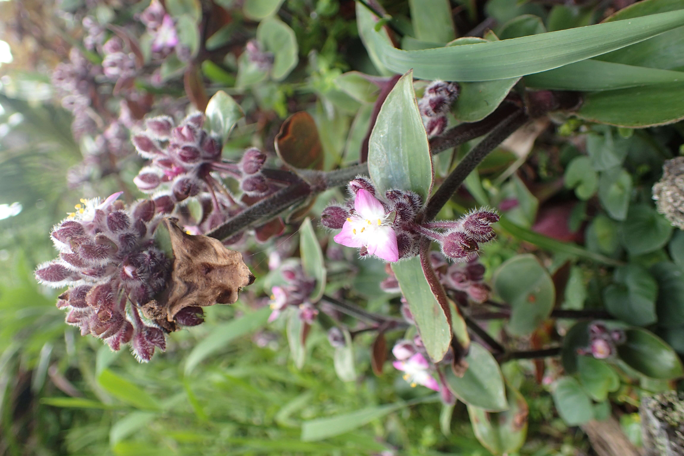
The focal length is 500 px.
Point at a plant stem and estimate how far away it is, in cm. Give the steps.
Pixel: (472, 162)
Endpoints: (424, 221), (521, 111)
Size in the image = sqrt((521 - 424)^2 + (221 - 111)^2) = 147 px
Actual size: about 3.2 cm
Depth = focal length * actual size / size in the image = 500 * 3.2 / 147 = 10.9 cm
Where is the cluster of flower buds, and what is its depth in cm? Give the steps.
Pixel: (401, 225)
Endpoints: (322, 214), (493, 237)
Size in the image = sqrt((493 - 322)^2 + (237 - 214)^2) = 173 px
Actual size: about 3.1 cm
Depth = focal length * actual size / size in the image = 500 * 3.1 / 173 = 9.0 cm
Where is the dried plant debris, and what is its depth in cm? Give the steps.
Pixel: (197, 279)
Endpoints: (156, 323), (227, 249)
Size in the image = sqrt((227 - 156)^2 + (323 - 249)^2) = 103 px
Actual size: about 1.9 cm
Depth = focal length * actual size / size in the image = 500 * 1.9 / 103 = 9.2 cm
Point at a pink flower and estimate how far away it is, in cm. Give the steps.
Pixel: (370, 228)
Endpoints: (354, 198), (389, 261)
Size in the image = sqrt((389 - 354)^2 + (261 - 198)^2) = 72 px
Actual size: about 1.3 cm
Depth = focal length * actual size / size in the image = 500 * 1.3 / 72 = 9.0 cm
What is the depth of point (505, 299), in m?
0.152
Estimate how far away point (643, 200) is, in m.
0.153
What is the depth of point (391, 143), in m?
0.097
